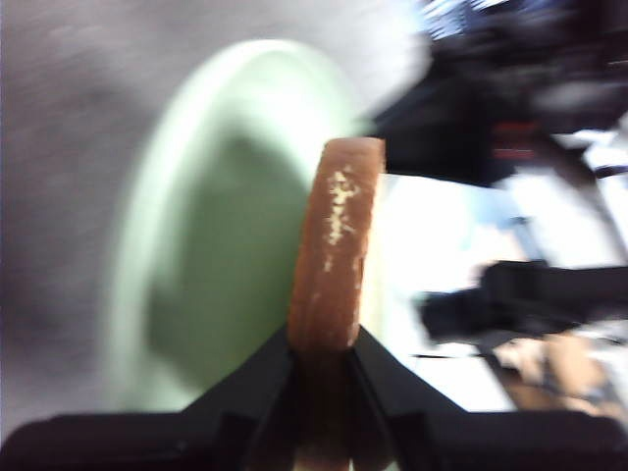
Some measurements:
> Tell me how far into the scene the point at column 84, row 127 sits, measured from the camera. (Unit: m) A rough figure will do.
0.30
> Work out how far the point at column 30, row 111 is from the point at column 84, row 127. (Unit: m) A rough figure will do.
0.03
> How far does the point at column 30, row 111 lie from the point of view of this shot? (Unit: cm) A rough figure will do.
28
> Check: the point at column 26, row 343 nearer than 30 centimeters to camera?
Yes.
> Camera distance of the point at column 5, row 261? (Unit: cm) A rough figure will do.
25
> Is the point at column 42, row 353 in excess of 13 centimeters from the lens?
Yes.
